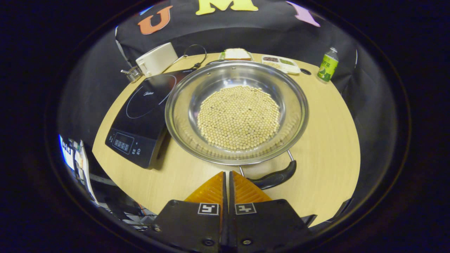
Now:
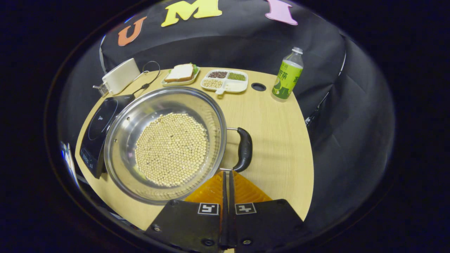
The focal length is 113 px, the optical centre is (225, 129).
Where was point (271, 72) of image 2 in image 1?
[304, 61]
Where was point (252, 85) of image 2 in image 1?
[300, 69]
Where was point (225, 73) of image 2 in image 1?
[276, 59]
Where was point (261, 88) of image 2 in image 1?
[307, 72]
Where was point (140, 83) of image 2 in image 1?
[187, 63]
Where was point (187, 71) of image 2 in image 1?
[243, 53]
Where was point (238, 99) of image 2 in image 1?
[298, 79]
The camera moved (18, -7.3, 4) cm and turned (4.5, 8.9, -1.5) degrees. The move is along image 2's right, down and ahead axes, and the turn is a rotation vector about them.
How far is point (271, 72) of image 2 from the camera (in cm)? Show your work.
Match in image 1: (304, 61)
Lens distortion: too large to triangulate
Estimated depth: about 54.3 cm
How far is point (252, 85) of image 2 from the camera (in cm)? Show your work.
Match in image 1: (300, 69)
Lens distortion: too large to triangulate
Estimated depth: about 37.5 cm
